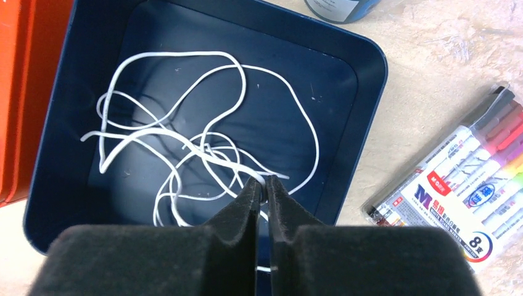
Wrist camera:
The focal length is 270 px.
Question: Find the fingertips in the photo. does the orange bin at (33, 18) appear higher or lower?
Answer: higher

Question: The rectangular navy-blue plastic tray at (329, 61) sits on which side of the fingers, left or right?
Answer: right

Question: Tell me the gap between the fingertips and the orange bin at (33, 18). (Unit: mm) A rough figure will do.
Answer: 164

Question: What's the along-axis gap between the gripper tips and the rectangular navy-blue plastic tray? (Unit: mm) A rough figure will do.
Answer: 101

